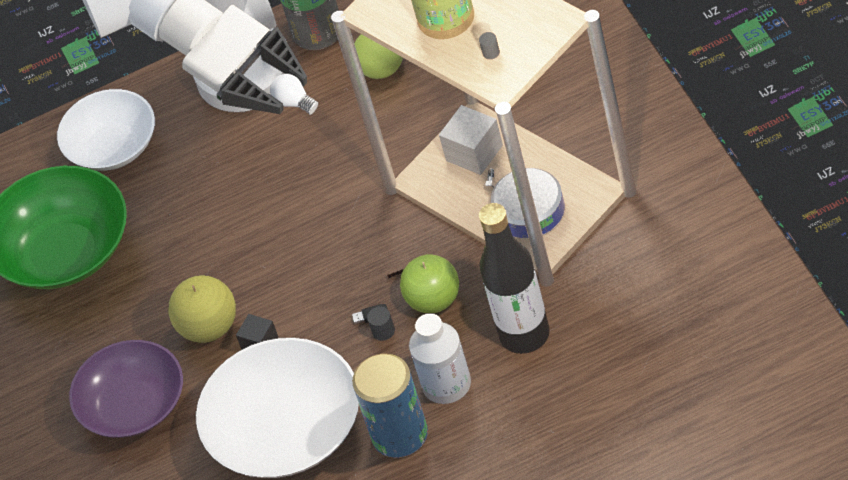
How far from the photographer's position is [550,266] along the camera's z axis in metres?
3.958

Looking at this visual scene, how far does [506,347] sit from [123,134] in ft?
2.017

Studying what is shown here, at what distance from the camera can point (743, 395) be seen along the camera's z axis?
12.577 ft

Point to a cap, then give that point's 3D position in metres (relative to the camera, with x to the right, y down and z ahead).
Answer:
(381,323), at (-0.050, 0.097, 3.946)

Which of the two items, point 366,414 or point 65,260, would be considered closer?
point 366,414

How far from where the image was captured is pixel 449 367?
3849 mm

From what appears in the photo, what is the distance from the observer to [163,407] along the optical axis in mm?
3960

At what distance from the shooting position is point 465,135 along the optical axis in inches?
159.56

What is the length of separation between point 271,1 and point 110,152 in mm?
1053

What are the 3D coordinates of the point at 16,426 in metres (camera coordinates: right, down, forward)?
(-0.481, 0.220, 3.990)

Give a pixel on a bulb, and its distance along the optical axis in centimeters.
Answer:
(292, 93), 372.7 centimeters

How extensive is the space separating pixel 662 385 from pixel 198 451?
1.781ft

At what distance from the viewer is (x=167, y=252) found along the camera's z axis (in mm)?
4107

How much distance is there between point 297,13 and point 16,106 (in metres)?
1.094

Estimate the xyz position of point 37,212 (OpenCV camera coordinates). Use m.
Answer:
(-0.475, -0.034, 4.162)

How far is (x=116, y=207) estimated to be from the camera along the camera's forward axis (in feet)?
13.515

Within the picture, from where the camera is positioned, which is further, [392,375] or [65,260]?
[65,260]

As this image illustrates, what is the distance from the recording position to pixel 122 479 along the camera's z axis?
3.918 meters
